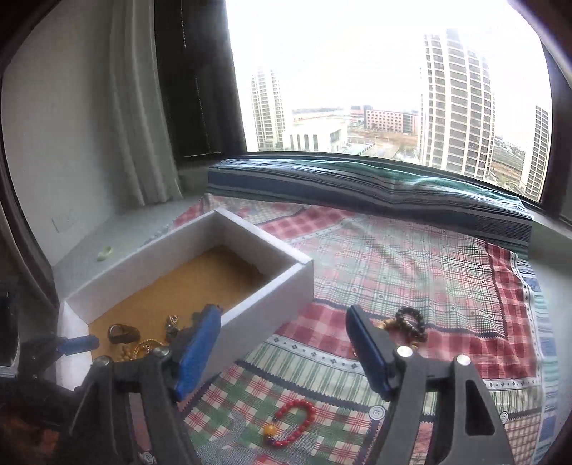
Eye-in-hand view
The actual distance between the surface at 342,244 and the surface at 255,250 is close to 8.2 in.
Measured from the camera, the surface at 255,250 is 16.9 in away.
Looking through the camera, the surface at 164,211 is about 31.6 in away.
